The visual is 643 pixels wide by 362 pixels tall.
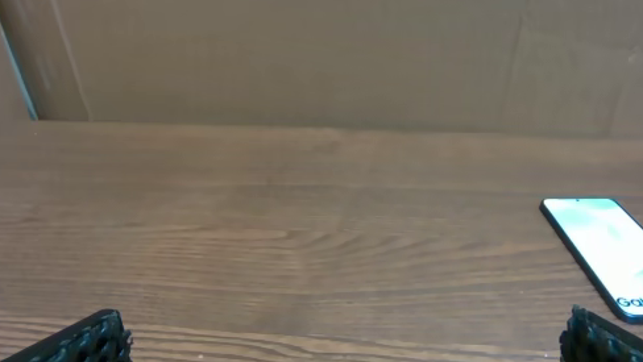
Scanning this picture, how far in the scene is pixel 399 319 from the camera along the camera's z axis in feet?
1.022

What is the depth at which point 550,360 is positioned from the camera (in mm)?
276

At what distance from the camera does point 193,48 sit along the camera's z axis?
612 millimetres

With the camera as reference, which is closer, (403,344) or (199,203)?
(403,344)

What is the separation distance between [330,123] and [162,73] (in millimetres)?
259

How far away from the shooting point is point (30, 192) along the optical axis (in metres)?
0.488

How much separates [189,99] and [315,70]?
202 mm

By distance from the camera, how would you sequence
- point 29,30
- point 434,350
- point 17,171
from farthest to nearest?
point 29,30
point 17,171
point 434,350

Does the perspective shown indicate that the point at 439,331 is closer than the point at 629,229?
Yes

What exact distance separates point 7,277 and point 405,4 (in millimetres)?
510

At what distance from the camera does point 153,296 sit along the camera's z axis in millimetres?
339

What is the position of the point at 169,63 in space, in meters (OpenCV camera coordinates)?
(-0.222, -0.171, 0.632)

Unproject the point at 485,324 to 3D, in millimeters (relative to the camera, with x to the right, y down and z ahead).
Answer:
(119, 104, 304)

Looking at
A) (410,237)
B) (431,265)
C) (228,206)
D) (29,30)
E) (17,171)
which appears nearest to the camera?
(431,265)

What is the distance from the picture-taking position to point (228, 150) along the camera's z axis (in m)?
0.569

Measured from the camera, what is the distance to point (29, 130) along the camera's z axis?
65.0 centimetres

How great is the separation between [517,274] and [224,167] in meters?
0.345

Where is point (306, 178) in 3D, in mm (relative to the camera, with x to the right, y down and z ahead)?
(-17, -3, 497)

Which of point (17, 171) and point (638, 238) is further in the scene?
point (17, 171)

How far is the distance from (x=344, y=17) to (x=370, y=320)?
1.311ft

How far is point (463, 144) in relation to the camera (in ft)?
1.853

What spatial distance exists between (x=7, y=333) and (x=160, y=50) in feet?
1.415

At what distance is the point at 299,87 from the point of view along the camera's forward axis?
2.020 ft
